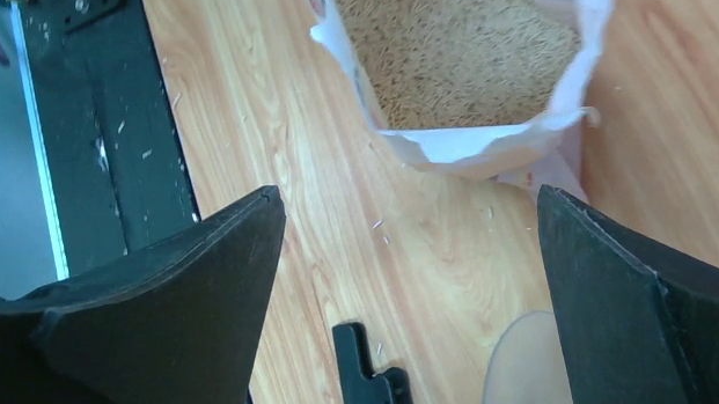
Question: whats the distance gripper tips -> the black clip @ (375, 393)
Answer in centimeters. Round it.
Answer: 22 cm

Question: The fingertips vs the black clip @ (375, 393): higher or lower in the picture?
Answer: higher

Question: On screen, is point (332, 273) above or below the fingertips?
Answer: below

